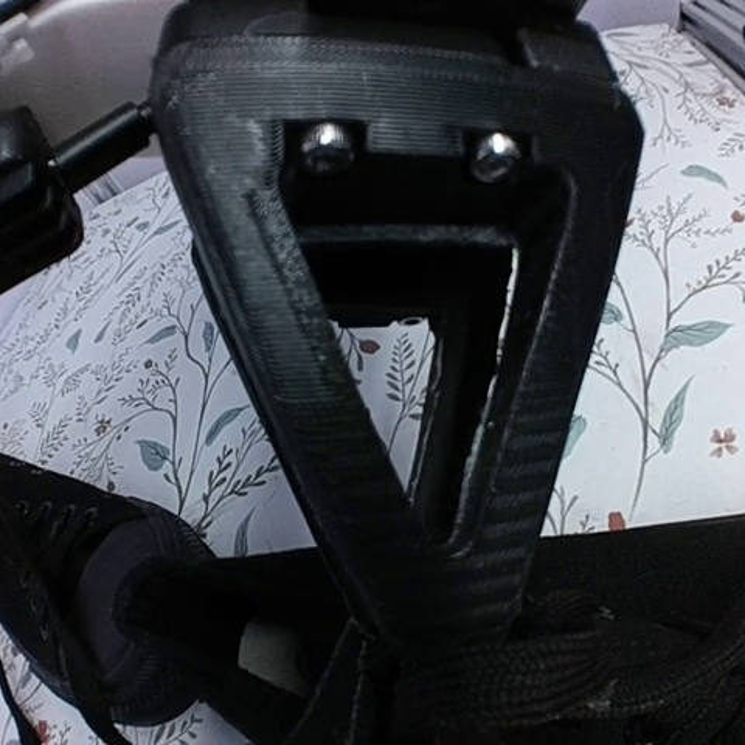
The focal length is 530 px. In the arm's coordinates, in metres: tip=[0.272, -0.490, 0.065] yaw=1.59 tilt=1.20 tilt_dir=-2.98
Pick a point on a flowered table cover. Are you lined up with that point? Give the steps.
Flowered table cover: at (741, 387)
Where the gripper would land if lowered straight down: (466, 671)
Error right in the picture ≈ 0.106 m
Error up in the picture ≈ 0.074 m
Picture right, in the arm's axes = (cos(yaw), sin(yaw)) = (cos(1.59), sin(1.59)) = (-0.019, 1.000)
Picture up, in the arm's axes = (-sin(yaw), cos(yaw)) = (-1.000, -0.019)
Move = error right · picture right + error up · picture up = 0.106 · (-0.019, 1.000) + 0.074 · (-1.000, -0.019) = (-0.076, 0.105) m
Goal = tip + move = (0.272, -0.490) + (-0.076, 0.105) = (0.196, -0.385) m
Distance to move = √((-0.076)² + 0.105²) = 0.130 m
Lined up (within 0.02 m)? 0.130 ≥ 0.02, so no
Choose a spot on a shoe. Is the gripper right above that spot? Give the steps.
Shoe: at (47, 544)
Where the gripper would land if lowered straight down: (466, 671)
Error right in the picture ≈ -0.145 m
Error up in the picture ≈ 0.035 m
Picture right, in the arm's axes = (cos(yaw), sin(yaw)) = (cos(1.59), sin(1.59)) = (-0.019, 1.000)
Picture up, in the arm's axes = (-sin(yaw), cos(yaw)) = (-1.000, -0.019)
Move = error right · picture right + error up · picture up = -0.145 · (-0.019, 1.000) + 0.035 · (-1.000, -0.019) = (-0.032, -0.146) m
Goal = tip + move = (0.272, -0.490) + (-0.032, -0.146) = (0.240, -0.636) m
Distance to move = √((-0.032)² + (-0.146)²) = 0.149 m
Lined up (within 0.02 m)? 0.149 ≥ 0.02, so no
